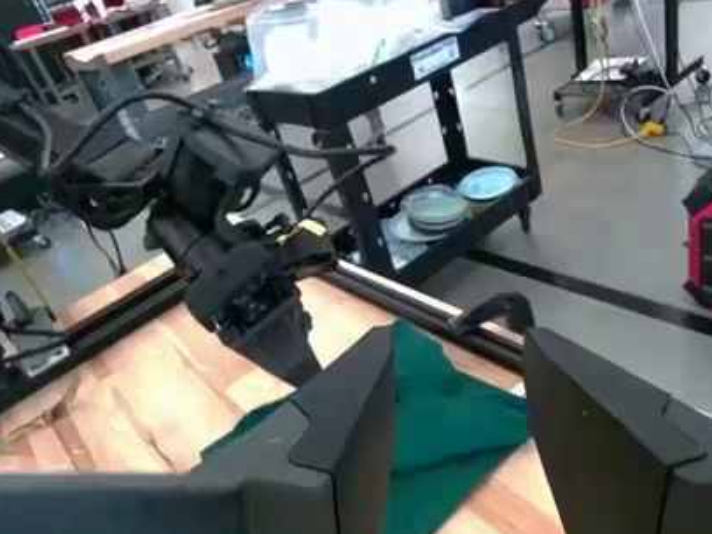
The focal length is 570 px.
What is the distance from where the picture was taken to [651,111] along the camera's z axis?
267.6cm

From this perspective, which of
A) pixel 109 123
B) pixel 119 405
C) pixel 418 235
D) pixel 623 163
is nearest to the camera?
pixel 109 123

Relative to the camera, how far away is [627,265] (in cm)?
184.6

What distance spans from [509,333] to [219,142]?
12.20 inches

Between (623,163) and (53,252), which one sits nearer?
(623,163)

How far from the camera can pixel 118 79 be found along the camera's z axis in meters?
2.597

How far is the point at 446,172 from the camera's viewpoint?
2314 millimetres

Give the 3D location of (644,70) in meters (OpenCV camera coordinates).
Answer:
(1.509, -1.024, 2.805)

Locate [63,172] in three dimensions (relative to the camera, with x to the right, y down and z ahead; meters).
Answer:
(-0.215, -0.070, 0.441)

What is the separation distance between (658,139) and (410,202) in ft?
4.311

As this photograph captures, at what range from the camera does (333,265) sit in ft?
1.573

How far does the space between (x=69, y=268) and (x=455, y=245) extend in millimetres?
2210

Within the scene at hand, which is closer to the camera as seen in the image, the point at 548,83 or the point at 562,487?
the point at 562,487

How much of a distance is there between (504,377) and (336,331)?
0.208 meters

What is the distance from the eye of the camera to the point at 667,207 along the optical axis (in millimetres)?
2054

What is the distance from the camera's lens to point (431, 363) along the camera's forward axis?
546mm

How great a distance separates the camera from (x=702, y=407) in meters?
1.310

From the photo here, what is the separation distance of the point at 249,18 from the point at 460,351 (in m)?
1.441

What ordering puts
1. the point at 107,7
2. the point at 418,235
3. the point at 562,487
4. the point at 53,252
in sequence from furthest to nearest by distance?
the point at 107,7
the point at 53,252
the point at 418,235
the point at 562,487

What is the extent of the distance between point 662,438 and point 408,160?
122.96 inches

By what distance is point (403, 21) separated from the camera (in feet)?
5.329

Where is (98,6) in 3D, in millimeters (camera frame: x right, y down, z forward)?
(-2182, -2233, 5018)

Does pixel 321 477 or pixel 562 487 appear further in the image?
pixel 562 487
